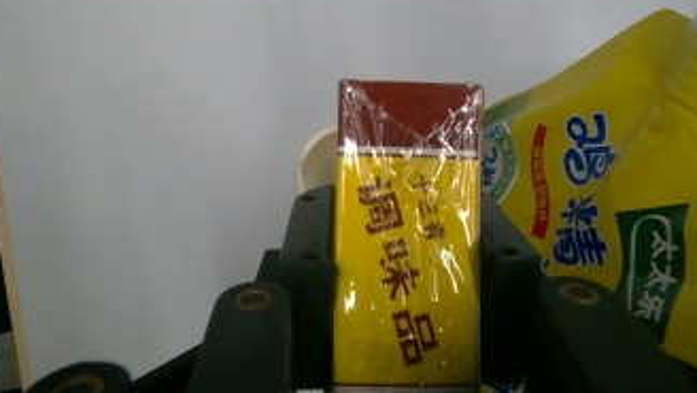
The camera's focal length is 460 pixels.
| yellow spout pouch position in the image | column 621, row 224 |
| Euclidean the spot at column 636, row 321–the spot at column 43, row 272 | 27.9 centimetres |
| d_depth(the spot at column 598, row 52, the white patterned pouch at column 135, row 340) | not in this picture |
